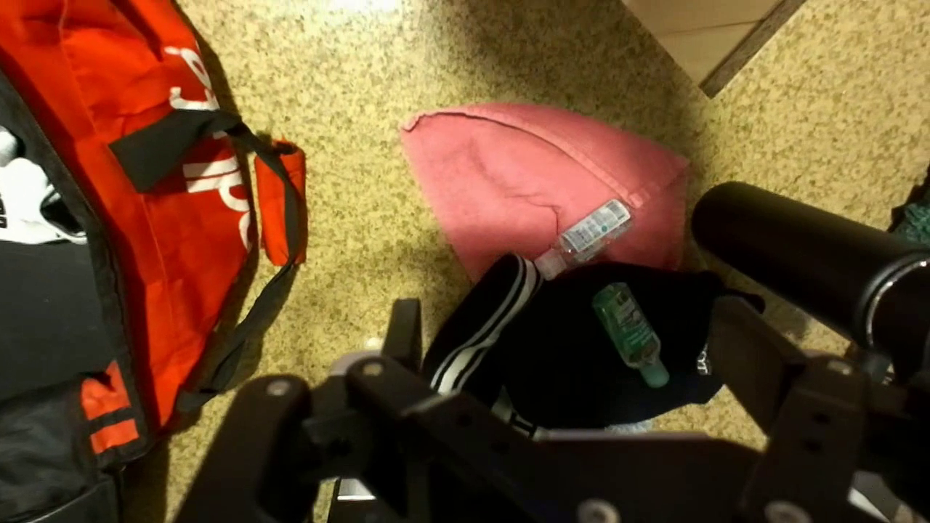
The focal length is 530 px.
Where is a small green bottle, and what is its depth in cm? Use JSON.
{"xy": [626, 327], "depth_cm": 49.7}
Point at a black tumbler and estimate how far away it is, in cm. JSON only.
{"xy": [806, 257], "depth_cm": 37.6}
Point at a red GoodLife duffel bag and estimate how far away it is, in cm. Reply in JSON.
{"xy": [177, 293], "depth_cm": 40.3}
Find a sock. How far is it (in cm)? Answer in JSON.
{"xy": [27, 197], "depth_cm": 41.9}
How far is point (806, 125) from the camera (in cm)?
50.5
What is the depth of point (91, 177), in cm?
32.8
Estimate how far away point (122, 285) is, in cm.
35.9
